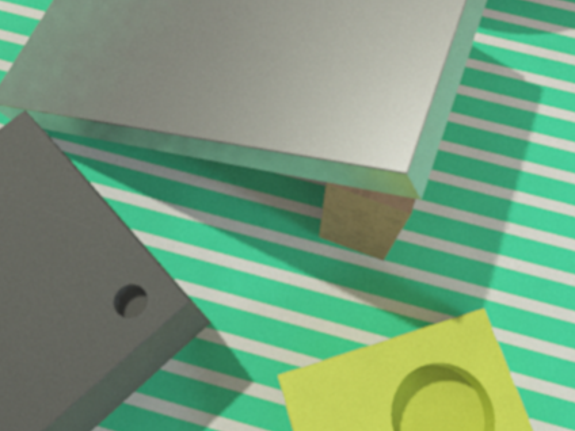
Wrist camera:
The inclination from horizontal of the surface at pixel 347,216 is 90°.
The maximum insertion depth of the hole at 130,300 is 0.008m.
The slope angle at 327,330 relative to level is 0°.
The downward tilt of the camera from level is 73°.
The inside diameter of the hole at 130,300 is 0.012m.
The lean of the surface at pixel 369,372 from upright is 90°.
